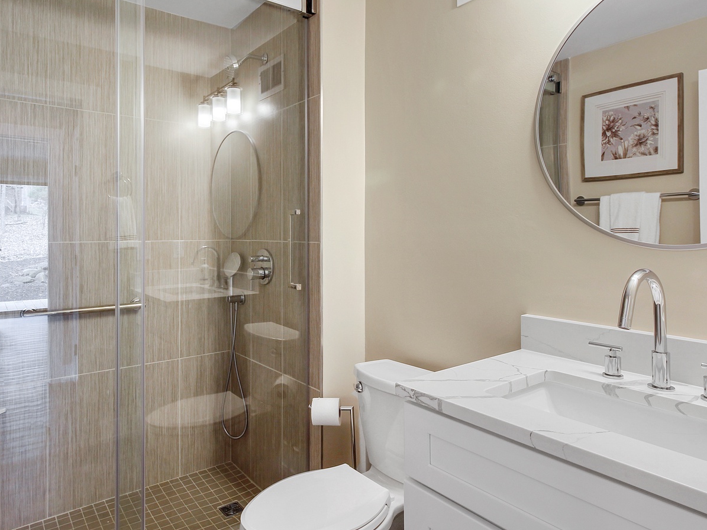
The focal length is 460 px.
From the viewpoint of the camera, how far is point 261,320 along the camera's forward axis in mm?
1931

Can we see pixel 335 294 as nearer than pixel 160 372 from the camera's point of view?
No

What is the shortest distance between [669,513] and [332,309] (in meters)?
1.45

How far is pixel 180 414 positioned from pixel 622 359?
145 cm

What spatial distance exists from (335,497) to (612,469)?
92 cm

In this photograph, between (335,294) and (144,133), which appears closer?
(144,133)

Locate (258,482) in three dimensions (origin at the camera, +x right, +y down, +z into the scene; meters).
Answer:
(-0.40, 0.91, 1.93)

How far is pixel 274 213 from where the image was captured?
1.94 m

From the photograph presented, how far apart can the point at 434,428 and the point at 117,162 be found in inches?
50.3

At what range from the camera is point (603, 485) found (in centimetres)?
83

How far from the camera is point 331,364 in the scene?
2.08 meters

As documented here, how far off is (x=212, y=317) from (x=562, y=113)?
1404 millimetres

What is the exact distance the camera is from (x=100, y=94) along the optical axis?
144 centimetres

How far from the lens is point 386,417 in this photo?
5.48ft

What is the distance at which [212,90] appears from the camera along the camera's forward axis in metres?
1.71

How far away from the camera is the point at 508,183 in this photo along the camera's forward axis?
1599mm

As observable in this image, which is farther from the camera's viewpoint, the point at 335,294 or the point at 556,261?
the point at 335,294

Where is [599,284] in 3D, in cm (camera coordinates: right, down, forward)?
(69, 5, 141)

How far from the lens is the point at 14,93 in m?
1.30

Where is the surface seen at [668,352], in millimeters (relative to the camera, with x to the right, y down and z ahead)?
(746, 208, 1206)

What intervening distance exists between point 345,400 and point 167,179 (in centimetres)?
124
